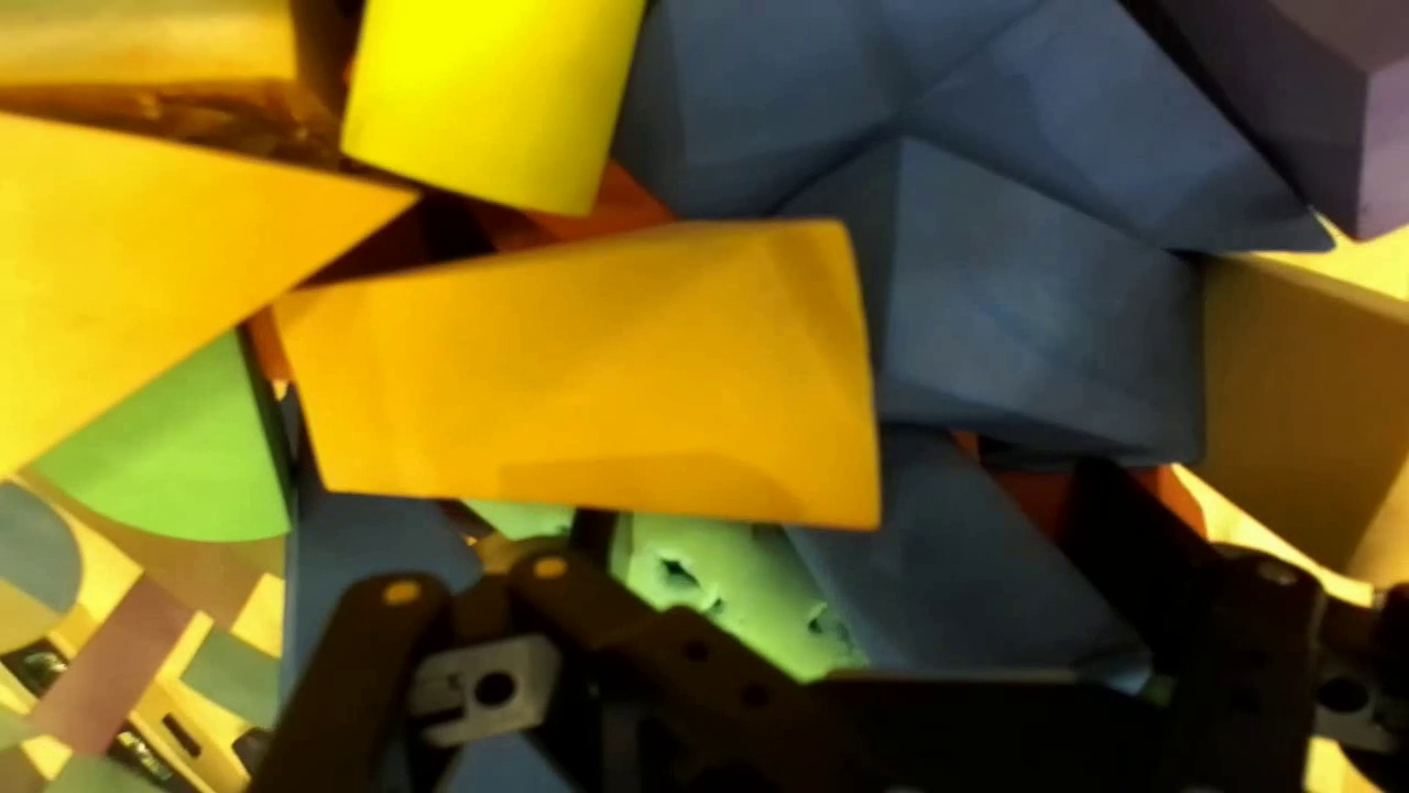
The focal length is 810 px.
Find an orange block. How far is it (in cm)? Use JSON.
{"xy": [629, 370], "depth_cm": 12.2}
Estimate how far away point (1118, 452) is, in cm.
13.9
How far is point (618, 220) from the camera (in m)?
0.136
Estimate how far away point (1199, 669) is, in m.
0.088
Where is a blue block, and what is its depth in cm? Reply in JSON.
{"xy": [1035, 315], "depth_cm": 12.8}
